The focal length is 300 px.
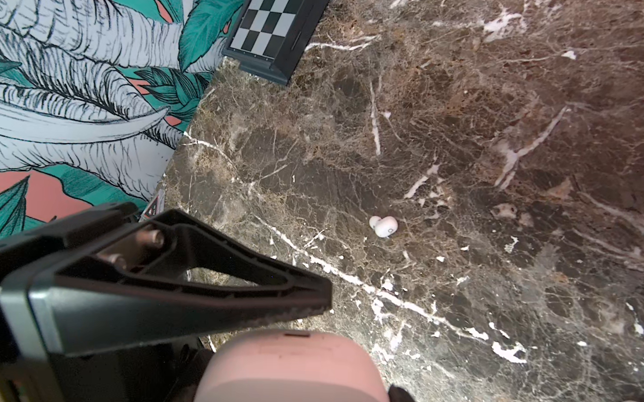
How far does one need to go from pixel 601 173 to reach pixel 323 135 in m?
0.24

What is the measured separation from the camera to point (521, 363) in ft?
0.73

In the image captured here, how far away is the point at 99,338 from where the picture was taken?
2.82 inches

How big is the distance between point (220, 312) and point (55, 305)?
4.2 cm

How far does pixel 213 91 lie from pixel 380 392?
0.54 meters

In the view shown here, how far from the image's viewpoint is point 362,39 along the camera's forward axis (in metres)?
0.38

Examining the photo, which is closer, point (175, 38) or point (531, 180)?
point (531, 180)

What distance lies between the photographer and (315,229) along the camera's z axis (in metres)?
0.34

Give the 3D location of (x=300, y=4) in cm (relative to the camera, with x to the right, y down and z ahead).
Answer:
(-3.1, -22.9, 39.9)

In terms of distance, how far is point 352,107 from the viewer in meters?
0.36

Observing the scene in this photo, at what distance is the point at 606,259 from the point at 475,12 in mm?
230

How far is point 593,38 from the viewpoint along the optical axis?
0.866 feet

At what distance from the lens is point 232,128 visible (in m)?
0.47

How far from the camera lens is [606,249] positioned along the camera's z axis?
0.723ft

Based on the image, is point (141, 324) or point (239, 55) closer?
point (141, 324)

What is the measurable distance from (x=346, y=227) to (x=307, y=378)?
0.25 m

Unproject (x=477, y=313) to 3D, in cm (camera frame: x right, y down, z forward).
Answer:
(12.2, 8.5, 24.3)

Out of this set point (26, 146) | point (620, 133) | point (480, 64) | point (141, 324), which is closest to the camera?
point (141, 324)

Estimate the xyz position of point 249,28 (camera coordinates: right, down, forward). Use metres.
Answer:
(-0.107, -0.230, 0.445)

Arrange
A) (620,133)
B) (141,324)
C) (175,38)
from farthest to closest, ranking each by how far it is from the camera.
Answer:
(175,38)
(620,133)
(141,324)

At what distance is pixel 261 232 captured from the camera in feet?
1.25

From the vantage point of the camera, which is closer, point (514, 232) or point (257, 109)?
point (514, 232)

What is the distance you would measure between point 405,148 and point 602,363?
209 mm
